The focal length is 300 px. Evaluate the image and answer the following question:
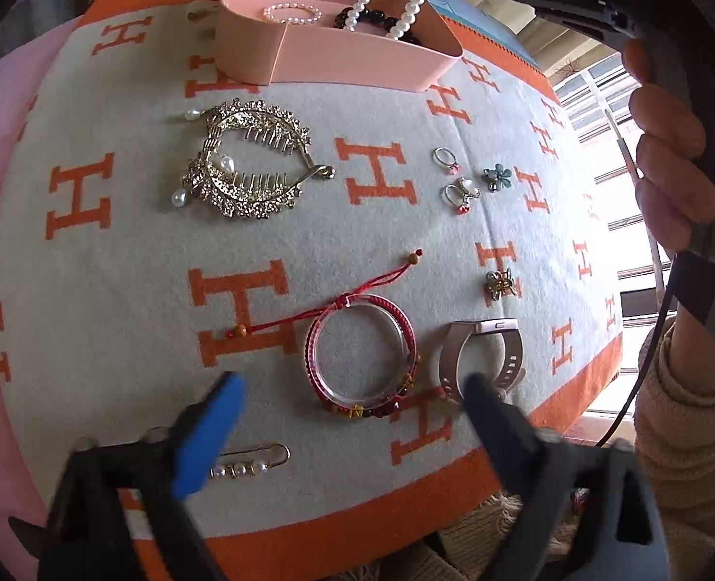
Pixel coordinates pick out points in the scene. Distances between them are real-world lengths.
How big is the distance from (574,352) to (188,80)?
40.1cm

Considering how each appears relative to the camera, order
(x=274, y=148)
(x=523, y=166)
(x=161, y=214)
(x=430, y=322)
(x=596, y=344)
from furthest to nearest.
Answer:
(x=596, y=344) → (x=523, y=166) → (x=430, y=322) → (x=274, y=148) → (x=161, y=214)

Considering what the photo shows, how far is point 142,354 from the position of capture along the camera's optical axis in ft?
0.353

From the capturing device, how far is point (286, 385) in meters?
0.134

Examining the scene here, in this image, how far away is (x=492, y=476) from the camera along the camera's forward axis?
0.181m

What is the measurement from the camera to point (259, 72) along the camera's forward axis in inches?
5.25

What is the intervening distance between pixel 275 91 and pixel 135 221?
0.112 meters

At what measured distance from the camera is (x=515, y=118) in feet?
0.832

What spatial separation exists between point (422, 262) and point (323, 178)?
75 mm

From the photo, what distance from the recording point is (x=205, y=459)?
0.070 meters

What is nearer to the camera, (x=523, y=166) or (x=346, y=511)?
(x=346, y=511)

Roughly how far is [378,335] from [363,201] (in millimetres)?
75

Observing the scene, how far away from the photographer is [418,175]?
0.180m

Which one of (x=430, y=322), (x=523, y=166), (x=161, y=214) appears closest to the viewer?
(x=161, y=214)

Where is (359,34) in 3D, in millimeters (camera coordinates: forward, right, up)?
(121, 1, 146)

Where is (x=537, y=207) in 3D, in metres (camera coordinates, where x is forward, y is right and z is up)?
(0.238, 0.173, 0.079)

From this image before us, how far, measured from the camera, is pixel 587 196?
12.28 inches

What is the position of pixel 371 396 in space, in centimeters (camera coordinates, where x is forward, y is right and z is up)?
(15.0, 0.8, -5.7)

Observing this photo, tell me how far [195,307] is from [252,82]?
137 mm

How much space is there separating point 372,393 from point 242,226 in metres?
0.108

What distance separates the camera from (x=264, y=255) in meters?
0.136

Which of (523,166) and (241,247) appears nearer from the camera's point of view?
(241,247)

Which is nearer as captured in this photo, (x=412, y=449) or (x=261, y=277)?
(x=261, y=277)
